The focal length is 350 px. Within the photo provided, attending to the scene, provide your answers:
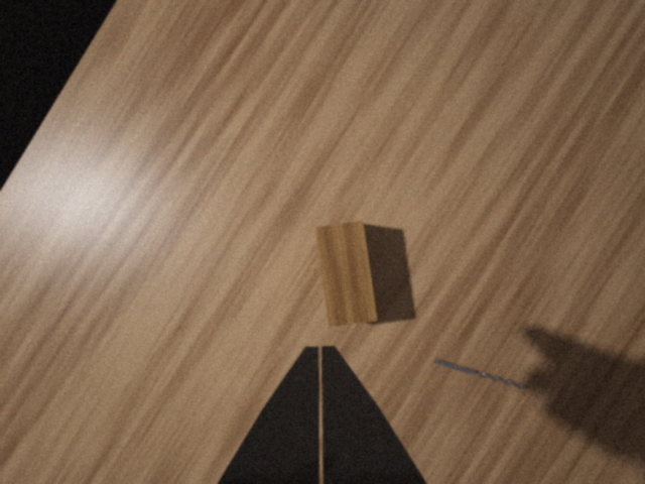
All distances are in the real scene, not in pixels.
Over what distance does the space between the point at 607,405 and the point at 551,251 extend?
0.333 feet

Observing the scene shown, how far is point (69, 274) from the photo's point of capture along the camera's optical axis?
227 mm

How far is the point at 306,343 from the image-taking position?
22.1 cm

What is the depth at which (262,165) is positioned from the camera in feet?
0.73

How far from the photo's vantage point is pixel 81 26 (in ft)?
1.71

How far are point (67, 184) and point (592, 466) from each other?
380mm

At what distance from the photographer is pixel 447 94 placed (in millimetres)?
217

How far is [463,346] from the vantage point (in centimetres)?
21.8

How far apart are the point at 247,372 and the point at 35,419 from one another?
0.14 meters

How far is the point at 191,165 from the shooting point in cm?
22.3

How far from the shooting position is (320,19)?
0.722 feet

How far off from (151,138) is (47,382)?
17.4cm

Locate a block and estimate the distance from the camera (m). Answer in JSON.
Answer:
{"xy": [346, 273], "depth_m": 0.190}

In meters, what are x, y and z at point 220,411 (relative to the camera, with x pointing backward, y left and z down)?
(-0.224, 0.066, 0.110)

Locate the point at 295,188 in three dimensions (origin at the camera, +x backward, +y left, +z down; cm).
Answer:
(-22.1, 1.7, -3.4)
